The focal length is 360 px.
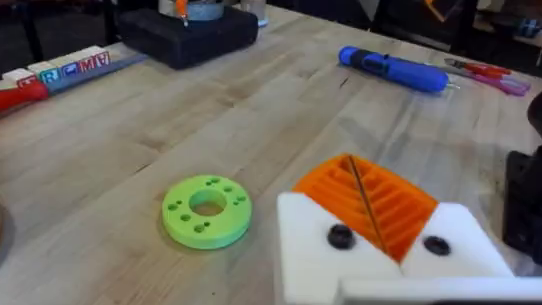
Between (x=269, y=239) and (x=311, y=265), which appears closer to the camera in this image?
(x=311, y=265)

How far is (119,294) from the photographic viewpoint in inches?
11.67

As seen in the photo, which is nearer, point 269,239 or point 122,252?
point 122,252

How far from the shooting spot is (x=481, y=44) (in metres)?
1.74

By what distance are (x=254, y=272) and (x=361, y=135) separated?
288 mm

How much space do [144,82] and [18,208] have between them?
293mm

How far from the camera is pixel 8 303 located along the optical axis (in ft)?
0.92

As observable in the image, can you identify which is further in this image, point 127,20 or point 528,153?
point 127,20

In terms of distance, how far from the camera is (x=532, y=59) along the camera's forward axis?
1683 millimetres

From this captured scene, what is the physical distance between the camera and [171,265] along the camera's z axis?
32.4 cm

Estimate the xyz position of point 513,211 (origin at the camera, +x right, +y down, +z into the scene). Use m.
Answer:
(0.278, 0.068, 0.426)

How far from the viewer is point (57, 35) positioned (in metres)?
2.59

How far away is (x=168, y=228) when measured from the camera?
1.122 feet

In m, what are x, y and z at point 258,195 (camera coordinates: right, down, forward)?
(-0.014, 0.048, 0.410)

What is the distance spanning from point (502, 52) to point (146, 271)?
6.300ft

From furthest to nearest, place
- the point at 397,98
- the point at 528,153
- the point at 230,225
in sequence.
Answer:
the point at 397,98 → the point at 528,153 → the point at 230,225

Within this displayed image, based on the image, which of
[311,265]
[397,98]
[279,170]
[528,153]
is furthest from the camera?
[397,98]

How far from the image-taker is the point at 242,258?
0.34 metres

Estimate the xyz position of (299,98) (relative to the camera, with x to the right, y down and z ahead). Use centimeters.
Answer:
(4.7, -9.0, 60.7)

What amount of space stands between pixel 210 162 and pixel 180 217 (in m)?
0.11

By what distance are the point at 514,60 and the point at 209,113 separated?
172.2 cm

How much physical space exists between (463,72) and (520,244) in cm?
49.0

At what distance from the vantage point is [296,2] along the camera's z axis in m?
1.81
